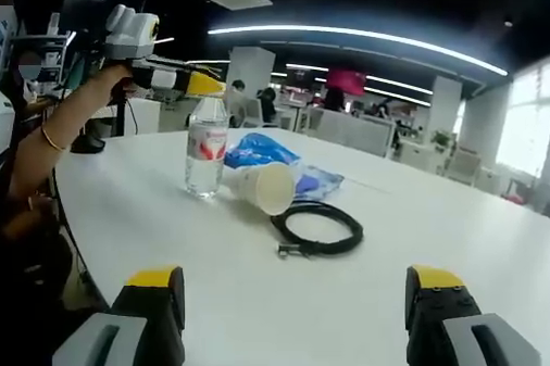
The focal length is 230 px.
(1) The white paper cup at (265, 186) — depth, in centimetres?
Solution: The camera is 30.9 centimetres from the white paper cup at (265, 186).
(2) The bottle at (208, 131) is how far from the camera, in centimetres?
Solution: Somewhere near 32.3 centimetres.
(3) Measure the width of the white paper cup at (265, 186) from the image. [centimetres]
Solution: roughly 8.7 centimetres
